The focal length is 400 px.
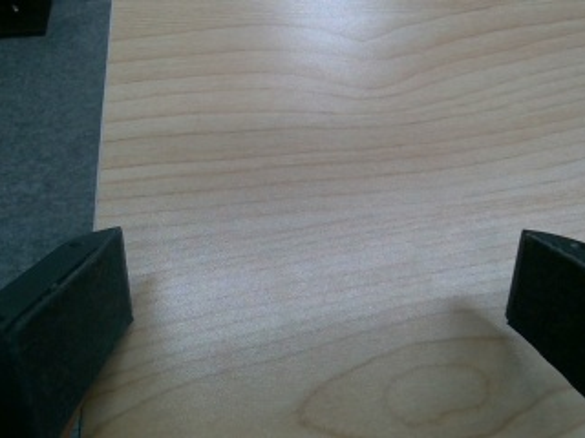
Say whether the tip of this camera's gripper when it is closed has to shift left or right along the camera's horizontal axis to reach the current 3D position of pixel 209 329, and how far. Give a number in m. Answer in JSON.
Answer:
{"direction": "left", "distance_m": 0.026}

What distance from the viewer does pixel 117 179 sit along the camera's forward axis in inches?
4.47

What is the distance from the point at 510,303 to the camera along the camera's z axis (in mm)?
94

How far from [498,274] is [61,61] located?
1237mm

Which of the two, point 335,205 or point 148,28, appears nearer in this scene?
point 335,205

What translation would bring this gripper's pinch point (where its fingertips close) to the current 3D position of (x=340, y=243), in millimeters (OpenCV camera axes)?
(7, -1, -6)

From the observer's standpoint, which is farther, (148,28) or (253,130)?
(148,28)

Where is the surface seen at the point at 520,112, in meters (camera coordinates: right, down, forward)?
(0.077, -0.036, 0.135)

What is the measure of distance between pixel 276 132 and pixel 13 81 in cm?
118.1

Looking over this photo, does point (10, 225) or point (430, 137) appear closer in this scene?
point (430, 137)

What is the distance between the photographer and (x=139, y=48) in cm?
14.0

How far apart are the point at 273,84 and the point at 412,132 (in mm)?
49

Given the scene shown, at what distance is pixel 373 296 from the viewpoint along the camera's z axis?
101mm

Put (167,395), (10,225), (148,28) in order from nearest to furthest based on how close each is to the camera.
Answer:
(167,395) → (148,28) → (10,225)

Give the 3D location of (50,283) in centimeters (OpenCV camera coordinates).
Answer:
(-3.9, 1.1, 6.3)

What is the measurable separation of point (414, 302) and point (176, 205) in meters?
0.069

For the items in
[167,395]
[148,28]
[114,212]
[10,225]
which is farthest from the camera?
[10,225]

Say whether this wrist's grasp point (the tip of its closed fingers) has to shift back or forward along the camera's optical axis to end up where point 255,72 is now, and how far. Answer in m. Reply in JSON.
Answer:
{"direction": "forward", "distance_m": 0.024}

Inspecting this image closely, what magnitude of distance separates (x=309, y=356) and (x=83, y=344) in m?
0.049

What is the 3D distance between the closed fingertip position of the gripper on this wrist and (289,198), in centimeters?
1.5

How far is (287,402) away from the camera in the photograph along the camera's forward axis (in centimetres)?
8.8

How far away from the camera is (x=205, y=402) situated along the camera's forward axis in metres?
0.087

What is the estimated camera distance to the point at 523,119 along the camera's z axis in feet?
0.439

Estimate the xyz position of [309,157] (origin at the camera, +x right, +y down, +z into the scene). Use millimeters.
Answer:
(5, -19, 121)

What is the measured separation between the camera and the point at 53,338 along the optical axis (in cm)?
6.1

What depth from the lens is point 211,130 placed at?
0.124m

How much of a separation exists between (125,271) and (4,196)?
0.964 m
